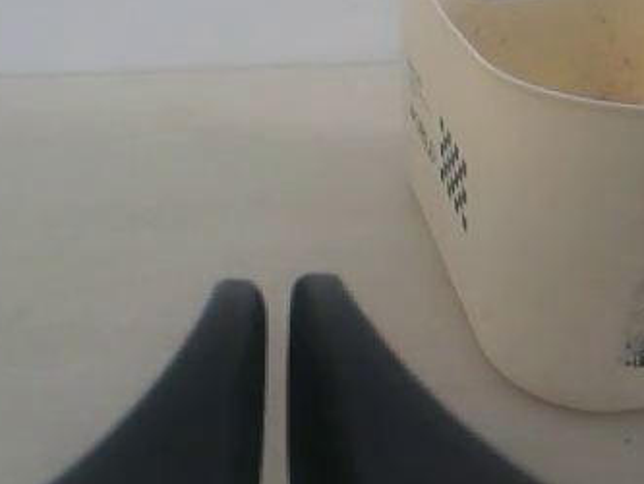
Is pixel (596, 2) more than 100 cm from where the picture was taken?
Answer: No
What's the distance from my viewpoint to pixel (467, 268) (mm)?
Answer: Depth: 429 mm.
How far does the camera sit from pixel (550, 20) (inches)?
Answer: Roughly 21.6 in.
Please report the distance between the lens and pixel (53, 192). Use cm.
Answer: Roughly 55.5 cm.
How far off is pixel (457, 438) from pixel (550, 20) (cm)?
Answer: I'd say 50.3 cm.
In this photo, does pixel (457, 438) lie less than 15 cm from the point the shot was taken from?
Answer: Yes
